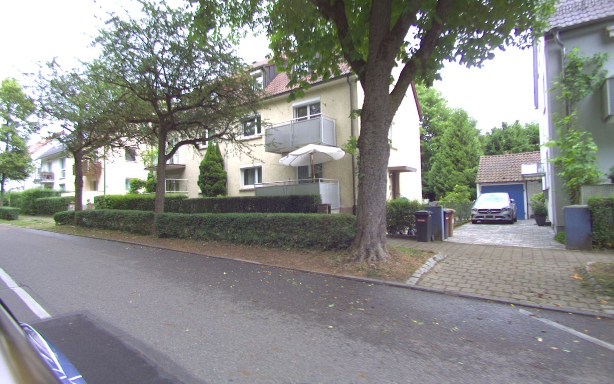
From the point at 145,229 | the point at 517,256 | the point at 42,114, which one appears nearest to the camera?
the point at 517,256

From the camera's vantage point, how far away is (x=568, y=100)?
401 inches

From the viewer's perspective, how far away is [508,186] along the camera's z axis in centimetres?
1958

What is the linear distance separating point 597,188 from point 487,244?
3104 millimetres

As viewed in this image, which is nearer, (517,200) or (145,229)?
(145,229)

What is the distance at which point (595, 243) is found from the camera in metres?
7.68

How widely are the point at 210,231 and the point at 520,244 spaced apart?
29.7 feet

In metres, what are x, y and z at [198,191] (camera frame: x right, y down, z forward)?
(-7.02, 0.03, 21.62)

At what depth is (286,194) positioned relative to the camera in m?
14.7

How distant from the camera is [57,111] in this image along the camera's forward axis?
1418 cm

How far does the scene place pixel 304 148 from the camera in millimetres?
13721

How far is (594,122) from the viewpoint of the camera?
32.6 feet

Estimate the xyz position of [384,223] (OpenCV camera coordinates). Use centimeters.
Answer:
(172, 65, 662)

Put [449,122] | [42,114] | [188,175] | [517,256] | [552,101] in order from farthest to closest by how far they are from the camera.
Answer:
[449,122], [188,175], [42,114], [552,101], [517,256]

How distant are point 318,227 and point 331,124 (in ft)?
27.4

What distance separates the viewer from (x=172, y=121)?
1264cm

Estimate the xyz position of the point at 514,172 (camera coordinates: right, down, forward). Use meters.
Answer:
(13.16, -1.14, 19.76)

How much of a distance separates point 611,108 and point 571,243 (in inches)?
165

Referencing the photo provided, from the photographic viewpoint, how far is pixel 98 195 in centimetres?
2917

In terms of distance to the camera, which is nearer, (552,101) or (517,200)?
(552,101)

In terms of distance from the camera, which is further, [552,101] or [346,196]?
[346,196]

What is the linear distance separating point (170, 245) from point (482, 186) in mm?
18769

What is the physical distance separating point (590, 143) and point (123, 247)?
50.0 feet
